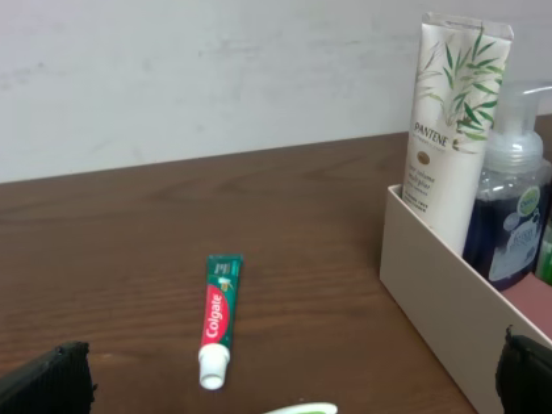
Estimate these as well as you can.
Prompt: Find the toothpaste and give the pixel.
Response: <218, 320>

Prompt: How far from pixel <23, 53> is pixel <364, 166>?
Response: 17.3 inches.

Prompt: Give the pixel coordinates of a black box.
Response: Not in the image.

Prompt: What is the depth value of pixel <364, 413>?
Response: 10.4 inches.

